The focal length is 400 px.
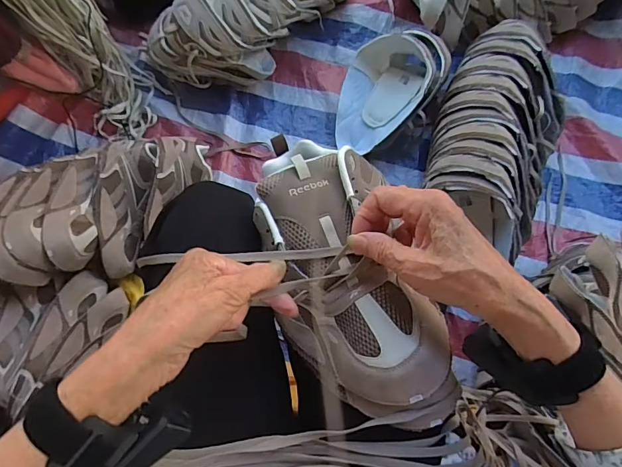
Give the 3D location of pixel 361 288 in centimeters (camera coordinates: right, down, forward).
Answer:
(4.4, 4.7, 34.6)

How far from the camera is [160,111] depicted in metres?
0.907

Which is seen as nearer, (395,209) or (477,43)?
(395,209)

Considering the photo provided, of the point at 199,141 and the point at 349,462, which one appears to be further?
the point at 199,141

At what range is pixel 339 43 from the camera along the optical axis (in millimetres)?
977

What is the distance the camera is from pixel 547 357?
26.5cm

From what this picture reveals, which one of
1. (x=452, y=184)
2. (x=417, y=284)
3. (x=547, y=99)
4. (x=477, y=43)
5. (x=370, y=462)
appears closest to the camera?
(x=417, y=284)

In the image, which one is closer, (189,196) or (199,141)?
(189,196)

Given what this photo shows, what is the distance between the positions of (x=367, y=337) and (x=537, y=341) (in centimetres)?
12.0

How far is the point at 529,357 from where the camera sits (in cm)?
27.3

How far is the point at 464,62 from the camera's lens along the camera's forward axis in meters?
0.854

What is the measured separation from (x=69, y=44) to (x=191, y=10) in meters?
0.241

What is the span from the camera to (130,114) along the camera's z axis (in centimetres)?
90.3

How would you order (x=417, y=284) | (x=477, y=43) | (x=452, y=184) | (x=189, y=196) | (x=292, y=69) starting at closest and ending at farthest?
(x=417, y=284)
(x=189, y=196)
(x=452, y=184)
(x=477, y=43)
(x=292, y=69)

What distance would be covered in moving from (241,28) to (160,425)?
743mm

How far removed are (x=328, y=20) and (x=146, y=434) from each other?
97.8 cm

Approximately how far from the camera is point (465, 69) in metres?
0.842

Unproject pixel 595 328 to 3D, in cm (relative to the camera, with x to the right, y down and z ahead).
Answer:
(37.4, 12.5, 53.0)

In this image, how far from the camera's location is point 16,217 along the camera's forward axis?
2.105 ft

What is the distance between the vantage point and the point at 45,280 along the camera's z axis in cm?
65.7

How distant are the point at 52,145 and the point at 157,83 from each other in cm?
27.6

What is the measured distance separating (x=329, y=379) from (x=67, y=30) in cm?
78.6

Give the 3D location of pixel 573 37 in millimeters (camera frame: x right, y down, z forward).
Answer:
(634, -474, 975)
